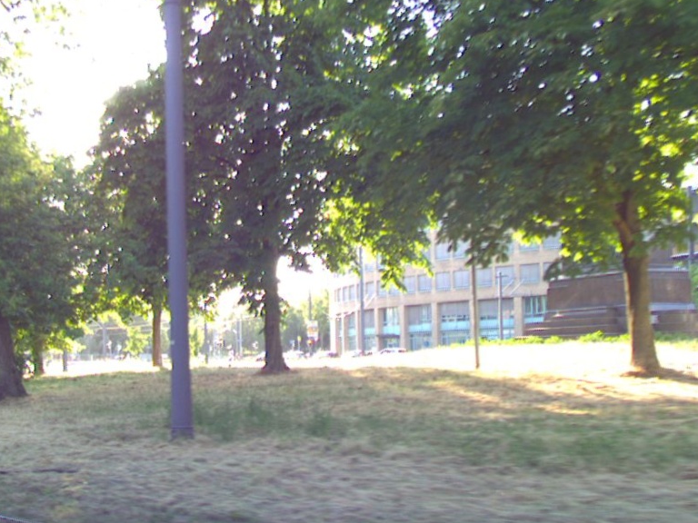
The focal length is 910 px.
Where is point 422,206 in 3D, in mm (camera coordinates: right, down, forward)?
(1369, -1015, 18371)

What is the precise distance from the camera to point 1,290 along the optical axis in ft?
54.6

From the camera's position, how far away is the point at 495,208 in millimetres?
14519

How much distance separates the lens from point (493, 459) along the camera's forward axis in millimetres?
8988

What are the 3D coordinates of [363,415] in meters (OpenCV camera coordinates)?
(0.21, 2.23, 13.47)

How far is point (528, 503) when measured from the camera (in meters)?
7.16

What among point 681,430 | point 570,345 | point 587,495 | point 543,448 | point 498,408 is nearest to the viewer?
point 587,495

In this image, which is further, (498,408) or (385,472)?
(498,408)

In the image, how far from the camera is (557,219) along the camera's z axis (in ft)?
49.8

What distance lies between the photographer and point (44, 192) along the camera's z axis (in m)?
18.5

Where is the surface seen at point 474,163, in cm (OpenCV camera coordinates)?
(195, -148, 1517)

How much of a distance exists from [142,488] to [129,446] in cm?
326

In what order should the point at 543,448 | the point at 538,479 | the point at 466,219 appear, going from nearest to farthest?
the point at 538,479 < the point at 543,448 < the point at 466,219

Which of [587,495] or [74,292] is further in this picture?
[74,292]

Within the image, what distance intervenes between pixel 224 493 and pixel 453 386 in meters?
10.6

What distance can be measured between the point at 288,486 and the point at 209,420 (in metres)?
5.64

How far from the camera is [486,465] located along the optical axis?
889 centimetres

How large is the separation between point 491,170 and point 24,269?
9.65 metres

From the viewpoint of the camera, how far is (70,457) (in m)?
10.9

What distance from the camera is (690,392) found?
596 inches

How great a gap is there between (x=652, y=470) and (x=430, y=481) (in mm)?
1885

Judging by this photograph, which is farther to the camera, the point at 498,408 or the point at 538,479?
the point at 498,408

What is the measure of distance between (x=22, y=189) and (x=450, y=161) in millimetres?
8759
